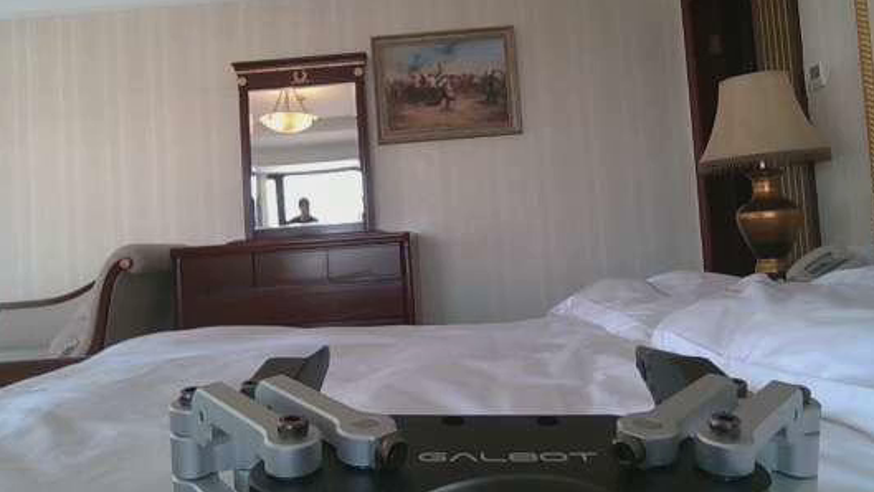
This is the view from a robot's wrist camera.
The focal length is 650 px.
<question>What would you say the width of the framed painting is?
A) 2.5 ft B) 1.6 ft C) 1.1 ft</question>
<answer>A</answer>
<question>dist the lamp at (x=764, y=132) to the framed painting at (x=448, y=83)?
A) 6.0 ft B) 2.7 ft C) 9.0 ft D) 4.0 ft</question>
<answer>A</answer>
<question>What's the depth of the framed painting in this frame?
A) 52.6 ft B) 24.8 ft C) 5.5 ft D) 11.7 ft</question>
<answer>D</answer>
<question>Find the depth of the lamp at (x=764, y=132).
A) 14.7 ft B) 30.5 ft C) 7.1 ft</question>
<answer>C</answer>
